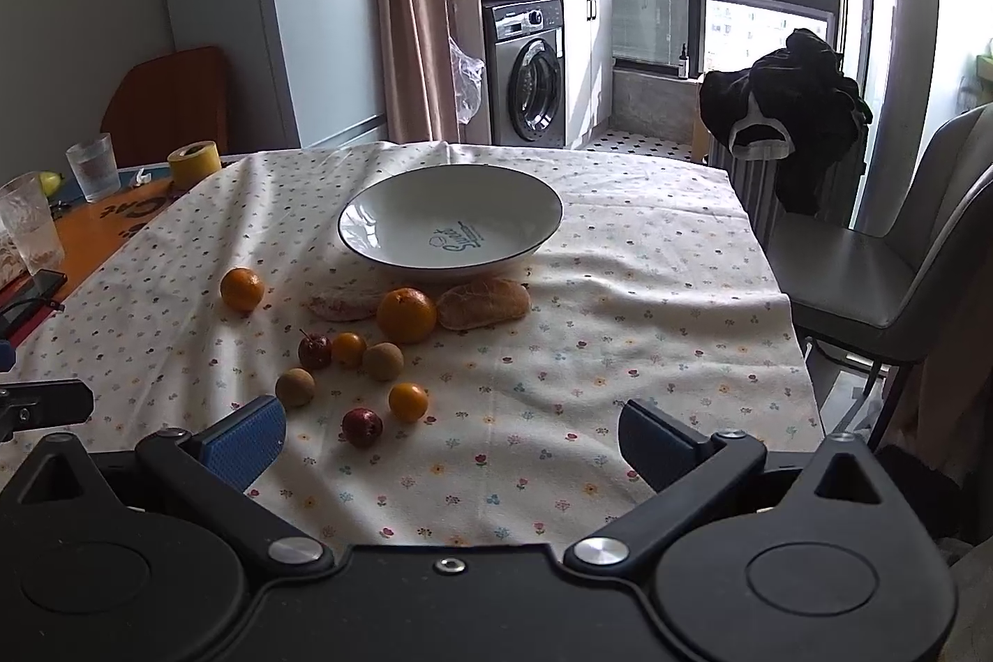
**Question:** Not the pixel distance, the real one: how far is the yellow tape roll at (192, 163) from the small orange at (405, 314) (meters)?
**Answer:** 0.511 meters

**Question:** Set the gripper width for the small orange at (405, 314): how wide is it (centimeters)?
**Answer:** 4.4 centimeters

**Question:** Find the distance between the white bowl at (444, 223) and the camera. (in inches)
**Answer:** 20.6 inches

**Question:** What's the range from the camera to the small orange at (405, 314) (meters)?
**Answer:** 0.371 meters

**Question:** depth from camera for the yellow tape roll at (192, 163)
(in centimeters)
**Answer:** 69.0 centimeters

